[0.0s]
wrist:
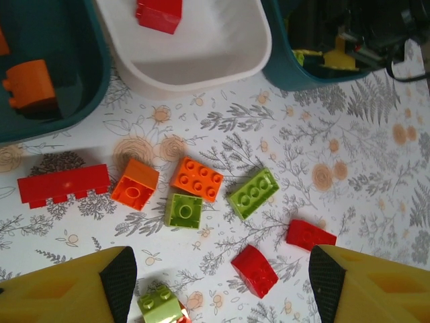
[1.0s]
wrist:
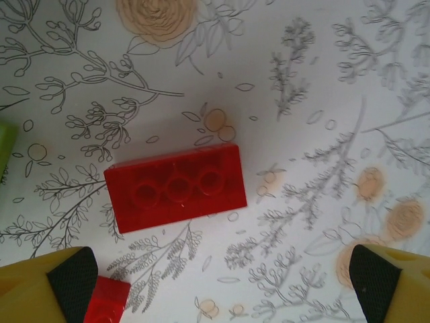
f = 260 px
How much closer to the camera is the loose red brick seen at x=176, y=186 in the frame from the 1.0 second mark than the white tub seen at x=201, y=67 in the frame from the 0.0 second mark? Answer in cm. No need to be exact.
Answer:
18 centimeters
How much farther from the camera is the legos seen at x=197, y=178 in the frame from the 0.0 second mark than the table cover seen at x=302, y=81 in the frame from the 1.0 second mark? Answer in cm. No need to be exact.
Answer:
12 centimeters
